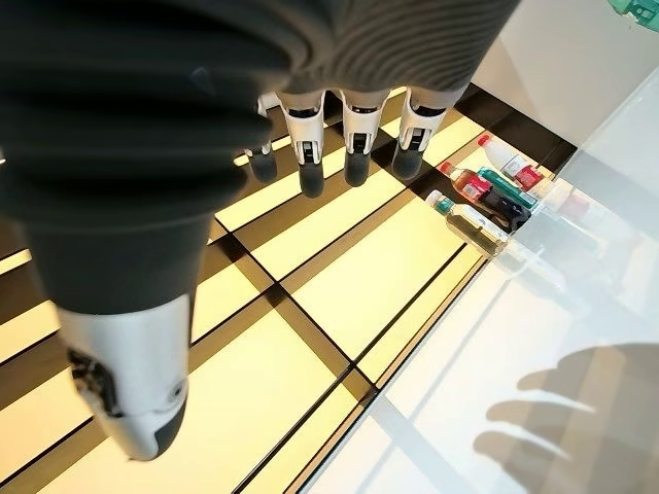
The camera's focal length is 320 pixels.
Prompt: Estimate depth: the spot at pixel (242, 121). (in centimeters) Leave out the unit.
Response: 6.3

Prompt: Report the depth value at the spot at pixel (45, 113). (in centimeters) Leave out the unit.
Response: 5.0

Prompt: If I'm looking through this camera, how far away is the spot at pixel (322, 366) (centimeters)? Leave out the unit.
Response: 56.6

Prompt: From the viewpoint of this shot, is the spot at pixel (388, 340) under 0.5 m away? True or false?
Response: False

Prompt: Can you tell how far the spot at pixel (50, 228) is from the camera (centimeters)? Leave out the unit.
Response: 5.6

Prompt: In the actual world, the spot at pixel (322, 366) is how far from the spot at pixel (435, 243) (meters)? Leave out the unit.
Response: 0.382

